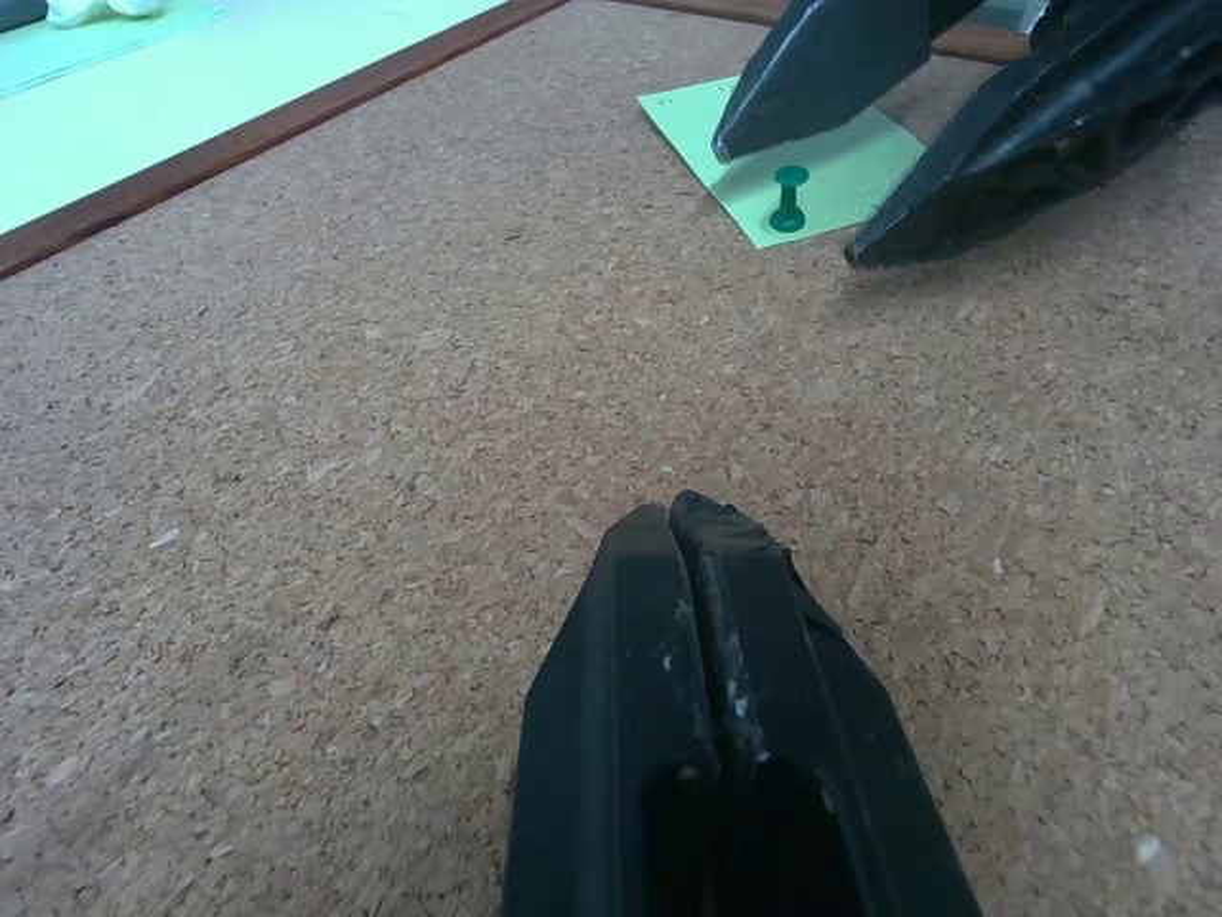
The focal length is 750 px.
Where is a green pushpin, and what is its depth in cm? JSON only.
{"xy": [787, 218], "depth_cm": 16.0}
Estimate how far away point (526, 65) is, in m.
0.239
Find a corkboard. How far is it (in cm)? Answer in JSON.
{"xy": [371, 377], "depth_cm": 14.0}
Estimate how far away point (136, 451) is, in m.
0.133
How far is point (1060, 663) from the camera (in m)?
0.092
